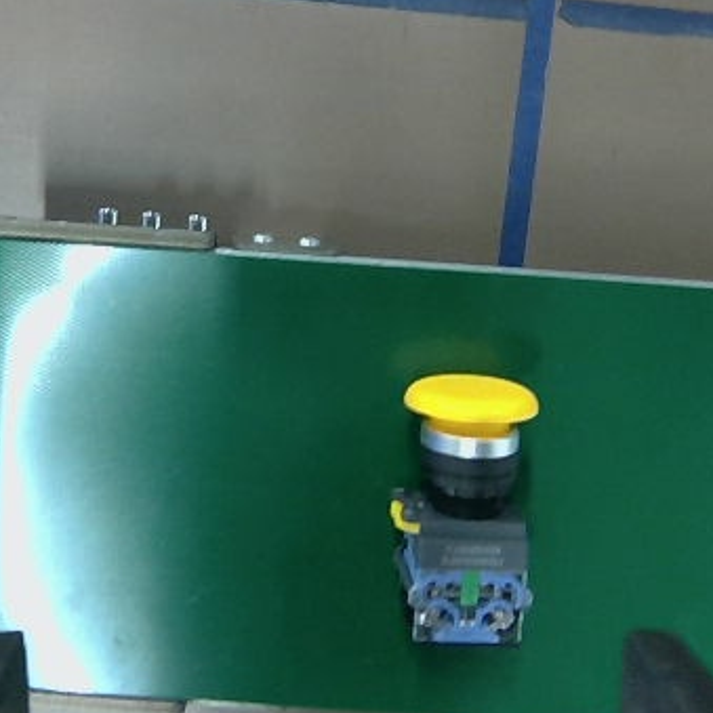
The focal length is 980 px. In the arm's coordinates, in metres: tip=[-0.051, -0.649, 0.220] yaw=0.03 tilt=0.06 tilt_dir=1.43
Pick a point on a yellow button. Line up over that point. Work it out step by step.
Yellow button: at (459, 402)
Going straight down, the gripper lands at: (296, 450)
Error right in the image ≈ 0.051 m
Error up in the image ≈ 0.016 m
Image right, in the arm's axes = (cos(yaw), sin(yaw)) = (cos(0.03), sin(0.03)) = (1.000, 0.030)
Image up, in the arm's axes = (-sin(yaw), cos(yaw)) = (-0.030, 1.000)
Move = error right * image right + error up * image up = 0.051 * (1.000, 0.030) + 0.016 * (-0.030, 1.000) = (0.051, 0.018) m
Target = tip + move = (-0.051, -0.649) + (0.051, 0.018) = (0.000, -0.631) m
Length of the move = sqrt(0.051^2 + 0.018^2) = 0.054 m
Lined up before the move (within 0.02 m)? 0.054 >= 0.02, so no
